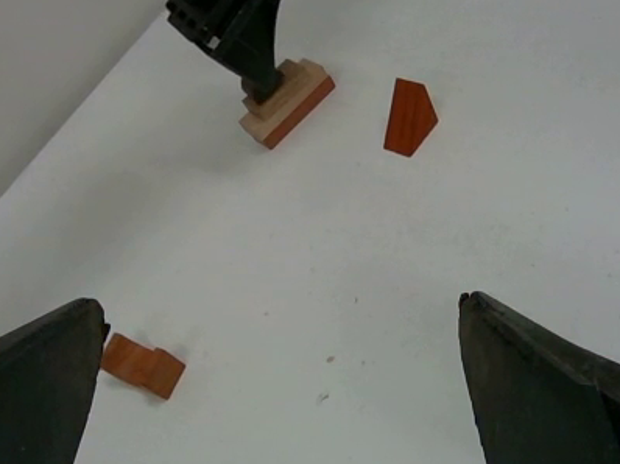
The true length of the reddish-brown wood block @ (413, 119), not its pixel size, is six centimetres.
